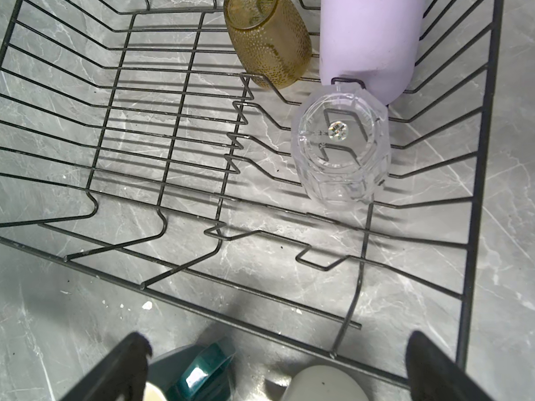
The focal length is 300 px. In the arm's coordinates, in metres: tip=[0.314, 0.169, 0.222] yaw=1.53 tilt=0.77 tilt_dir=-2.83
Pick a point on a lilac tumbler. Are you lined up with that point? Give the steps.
Lilac tumbler: at (371, 5)
Spot straight below the gripper: (340, 284)
Gap right in the picture ≈ 0.043 m
Gap up in the picture ≈ 0.154 m
Picture right, in the arm's axes = (cos(yaw), sin(yaw)) = (cos(1.53), sin(1.53)) = (0.041, 0.999)
Picture up, in the arm's axes = (-sin(yaw), cos(yaw)) = (-0.999, 0.041)
Move = gap right * picture right + gap up * picture up = 0.043 * (0.041, 0.999) + 0.154 * (-0.999, 0.041) = (-0.152, 0.049) m
Goal = tip + move = (0.314, 0.169) + (-0.152, 0.049) = (0.162, 0.218) m
Distance to move = sqrt((-0.152)^2 + 0.049^2) = 0.160 m
Lined up (within 0.02 m)? 0.160 >= 0.02, so no
